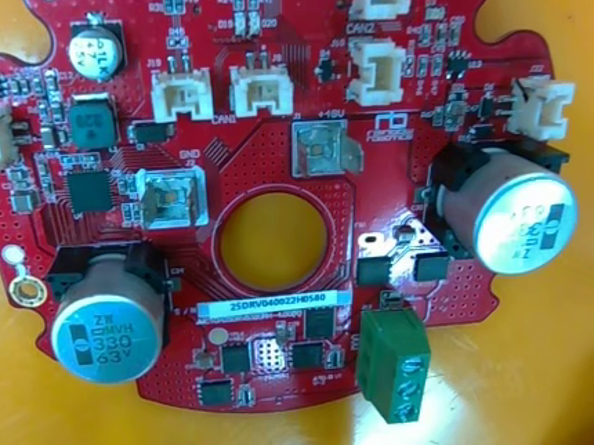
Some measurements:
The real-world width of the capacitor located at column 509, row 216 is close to 1.7cm.
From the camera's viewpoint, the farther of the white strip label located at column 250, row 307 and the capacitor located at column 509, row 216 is the white strip label.
